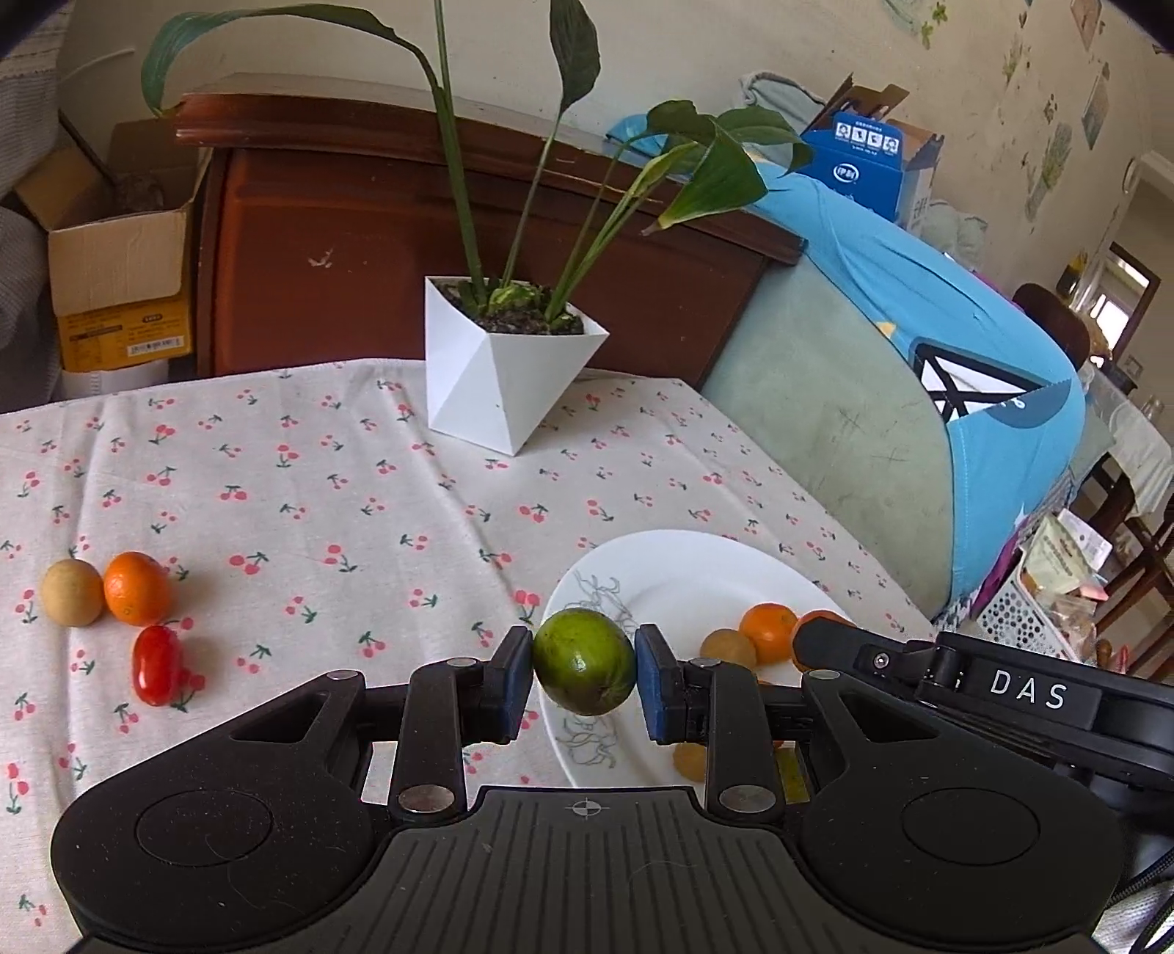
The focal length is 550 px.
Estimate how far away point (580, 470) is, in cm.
34.8
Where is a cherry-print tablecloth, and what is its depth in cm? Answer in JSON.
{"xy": [331, 500], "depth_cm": 25.2}
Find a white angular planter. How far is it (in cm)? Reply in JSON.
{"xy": [507, 368], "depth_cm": 28.3}
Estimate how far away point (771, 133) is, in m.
0.250
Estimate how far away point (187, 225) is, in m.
0.292
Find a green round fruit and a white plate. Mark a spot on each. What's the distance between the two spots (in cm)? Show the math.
Green round fruit: pixel (584, 661), depth ≈ 14.0 cm
White plate: pixel (683, 580), depth ≈ 29.0 cm
Difference across the image ≈ 5.2 cm
Depth difference = 29.0 − 14.0 = 15.0 cm
Total distance = √(difference across the image² + depth difference²) = √(5.2² + 15.0²) = 15.9 cm
